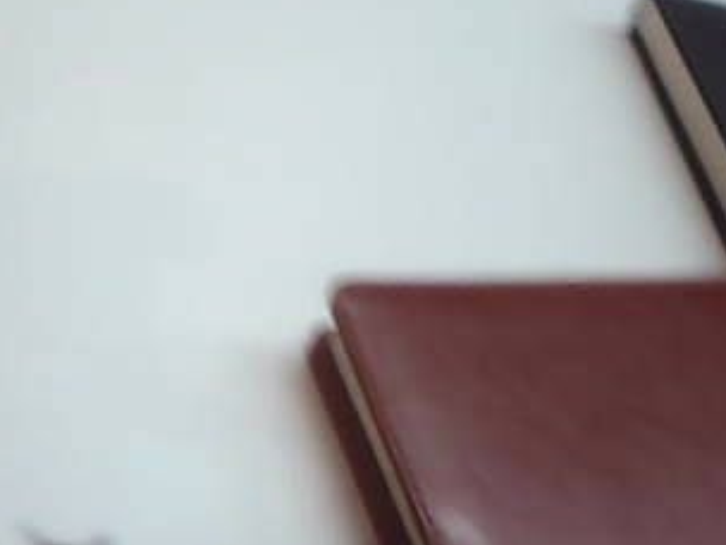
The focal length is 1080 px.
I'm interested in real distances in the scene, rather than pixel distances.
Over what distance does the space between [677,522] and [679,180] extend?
191 millimetres

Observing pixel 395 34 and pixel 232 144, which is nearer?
pixel 232 144

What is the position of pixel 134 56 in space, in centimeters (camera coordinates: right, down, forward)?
(-8.2, -7.8, 38.1)

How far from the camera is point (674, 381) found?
0.993ft

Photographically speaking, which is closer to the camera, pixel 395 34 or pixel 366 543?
pixel 366 543

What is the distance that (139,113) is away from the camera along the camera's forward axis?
0.356m

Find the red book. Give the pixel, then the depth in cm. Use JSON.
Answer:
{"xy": [698, 498], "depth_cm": 27.4}

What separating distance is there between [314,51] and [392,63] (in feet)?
0.108

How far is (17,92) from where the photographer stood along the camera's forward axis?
34.6 cm

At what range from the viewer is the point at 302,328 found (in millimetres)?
305

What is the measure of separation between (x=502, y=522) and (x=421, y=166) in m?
0.160

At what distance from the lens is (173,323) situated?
0.292m

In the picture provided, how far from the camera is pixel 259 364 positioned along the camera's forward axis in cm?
29.1

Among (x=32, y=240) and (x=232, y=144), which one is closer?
(x=32, y=240)

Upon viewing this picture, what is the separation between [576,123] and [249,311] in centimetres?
19.1

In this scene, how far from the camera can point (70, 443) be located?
0.254m

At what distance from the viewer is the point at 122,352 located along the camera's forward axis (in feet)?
0.915

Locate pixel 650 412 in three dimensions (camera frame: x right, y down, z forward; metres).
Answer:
(0.073, 0.035, 0.291)
